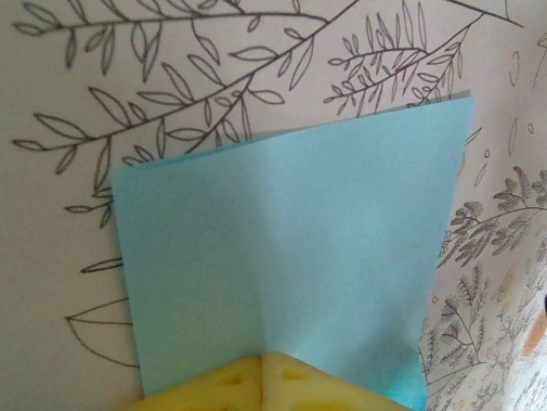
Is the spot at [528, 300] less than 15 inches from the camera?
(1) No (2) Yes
2
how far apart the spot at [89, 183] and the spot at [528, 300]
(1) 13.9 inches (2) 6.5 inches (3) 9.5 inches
3
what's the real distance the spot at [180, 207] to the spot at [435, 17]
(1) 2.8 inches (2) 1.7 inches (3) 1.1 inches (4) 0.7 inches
1
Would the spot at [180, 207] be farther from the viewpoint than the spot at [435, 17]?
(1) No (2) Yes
1
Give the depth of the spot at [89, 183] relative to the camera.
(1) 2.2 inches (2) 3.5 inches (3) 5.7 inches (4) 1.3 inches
1
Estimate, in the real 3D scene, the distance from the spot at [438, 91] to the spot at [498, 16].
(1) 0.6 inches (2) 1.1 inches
2
